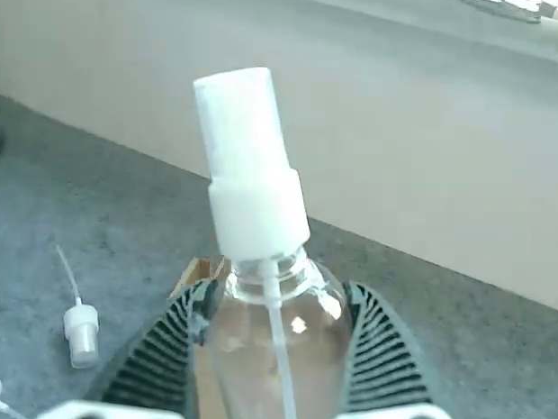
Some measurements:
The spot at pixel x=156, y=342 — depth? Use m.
~0.093m
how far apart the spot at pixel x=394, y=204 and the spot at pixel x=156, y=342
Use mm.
~417mm
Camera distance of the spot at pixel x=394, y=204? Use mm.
~475mm
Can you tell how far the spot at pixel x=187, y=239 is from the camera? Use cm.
~43.4cm
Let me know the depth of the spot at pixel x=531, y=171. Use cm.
~40.7cm
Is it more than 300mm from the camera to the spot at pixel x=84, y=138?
yes
